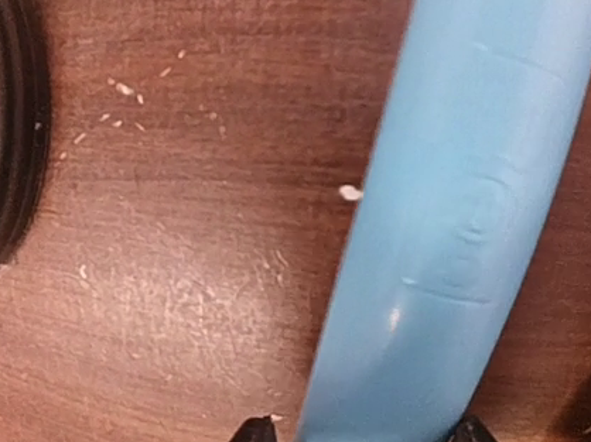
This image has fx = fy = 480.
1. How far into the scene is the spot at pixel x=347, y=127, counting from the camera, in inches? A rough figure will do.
around 4 inches
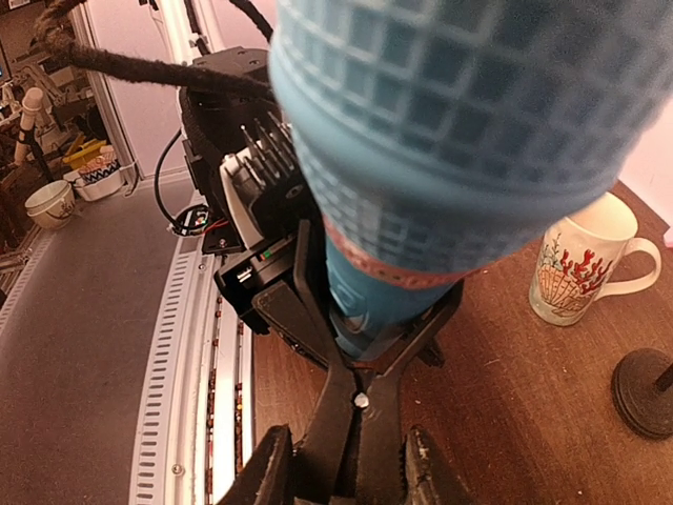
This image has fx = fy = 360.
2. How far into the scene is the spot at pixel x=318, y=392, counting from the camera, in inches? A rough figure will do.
around 13 inches
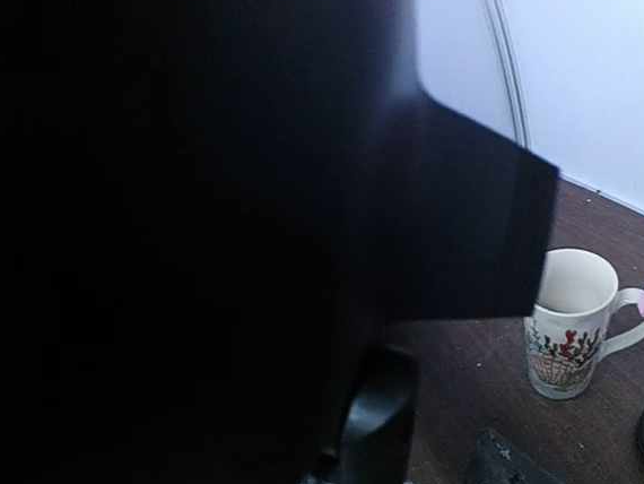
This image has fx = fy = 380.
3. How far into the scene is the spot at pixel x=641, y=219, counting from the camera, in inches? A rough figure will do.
around 19 inches
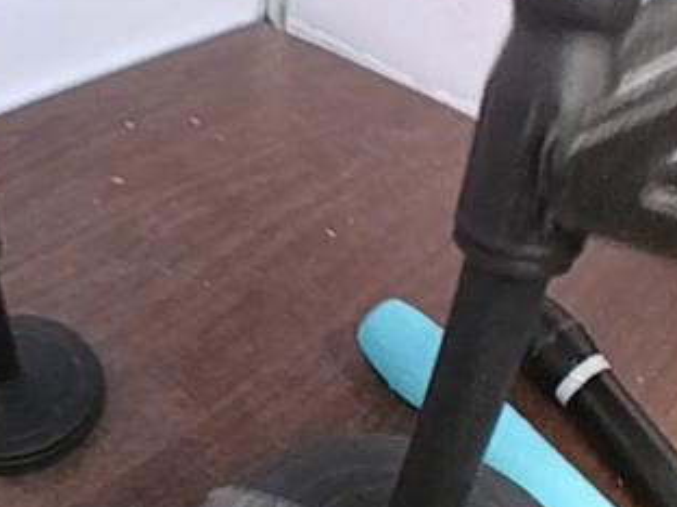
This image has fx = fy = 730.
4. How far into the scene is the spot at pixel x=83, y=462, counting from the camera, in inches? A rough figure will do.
around 14 inches
